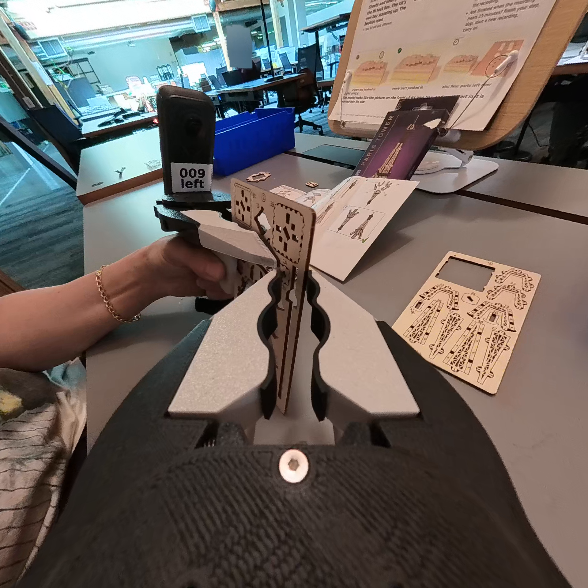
[request] I need the actual distance from the spot at column 6, row 384 to the spot at column 149, row 14, not the on-screen one.
[A] 7.05 m
[B] 14.21 m
[reply] [A]
[request] What's the distance to the spot at column 334, row 238 from the camera position?
[A] 0.14 m
[B] 0.22 m
[C] 0.34 m
[D] 0.54 m
[reply] [C]
[request] What distance is the spot at column 190, row 152 from the camera at?
[A] 0.22 m
[B] 0.48 m
[reply] [A]
[request] Give me the depth of the spot at column 6, row 384.
[A] 0.53 m
[B] 0.24 m
[reply] [B]
[request] Estimate the camera's range to the spot at column 412, row 417.
[A] 0.16 m
[B] 0.06 m
[C] 0.04 m
[D] 0.10 m
[reply] [B]
[request] How much further away from here is the spot at column 314, row 129 than the spot at column 356, row 317?
[A] 3.89 m
[B] 2.32 m
[C] 1.38 m
[D] 0.83 m
[reply] [A]
[request] Estimate, in the real 3D scene, the distance from the spot at column 356, row 317 to the spot at column 190, row 152.
[A] 0.14 m
[B] 0.35 m
[C] 0.22 m
[reply] [C]
[request] Estimate how far from the lens the spot at column 149, row 14 is.
[A] 7.34 m
[B] 4.46 m
[reply] [B]
